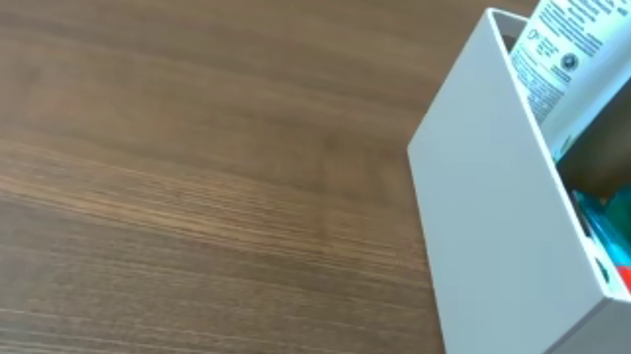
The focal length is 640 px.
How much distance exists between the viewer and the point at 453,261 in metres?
0.30

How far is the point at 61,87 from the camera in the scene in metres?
0.34

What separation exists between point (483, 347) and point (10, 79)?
272mm

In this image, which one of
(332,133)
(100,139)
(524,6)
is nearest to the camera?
(100,139)

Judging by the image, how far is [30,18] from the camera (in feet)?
1.24

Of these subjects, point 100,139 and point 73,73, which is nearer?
point 100,139

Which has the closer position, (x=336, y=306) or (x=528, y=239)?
(x=528, y=239)

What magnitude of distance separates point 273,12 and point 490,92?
22.0 cm

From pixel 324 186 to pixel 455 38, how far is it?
0.807 feet

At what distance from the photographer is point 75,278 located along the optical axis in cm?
26.2

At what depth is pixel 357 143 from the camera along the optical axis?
0.39 m

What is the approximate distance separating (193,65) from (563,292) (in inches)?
10.34

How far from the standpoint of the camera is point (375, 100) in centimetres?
43.2

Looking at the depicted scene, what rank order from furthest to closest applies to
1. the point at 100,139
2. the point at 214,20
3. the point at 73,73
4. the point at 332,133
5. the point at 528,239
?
the point at 214,20 → the point at 332,133 → the point at 73,73 → the point at 100,139 → the point at 528,239

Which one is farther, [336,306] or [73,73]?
[73,73]

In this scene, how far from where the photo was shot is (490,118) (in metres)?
0.30

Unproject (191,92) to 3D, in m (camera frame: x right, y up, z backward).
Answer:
(-0.073, 0.049, -0.375)

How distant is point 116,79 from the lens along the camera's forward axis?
0.36m

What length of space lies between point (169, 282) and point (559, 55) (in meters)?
0.21

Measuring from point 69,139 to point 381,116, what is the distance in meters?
0.20

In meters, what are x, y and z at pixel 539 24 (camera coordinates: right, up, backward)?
(0.108, 0.073, -0.313)

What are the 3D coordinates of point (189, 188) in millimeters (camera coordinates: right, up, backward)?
(-64, -6, -319)

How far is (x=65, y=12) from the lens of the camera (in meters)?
0.39
